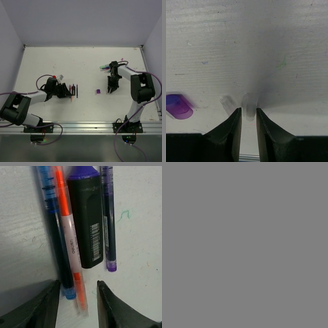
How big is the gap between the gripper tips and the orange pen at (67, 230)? 4.4 centimeters
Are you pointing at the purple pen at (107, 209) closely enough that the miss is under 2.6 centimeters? no
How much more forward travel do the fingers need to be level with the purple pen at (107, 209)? 5.6 centimeters
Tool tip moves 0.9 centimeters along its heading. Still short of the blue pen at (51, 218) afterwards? yes
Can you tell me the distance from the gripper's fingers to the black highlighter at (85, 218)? 5.1 centimeters
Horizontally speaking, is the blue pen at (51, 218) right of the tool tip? no
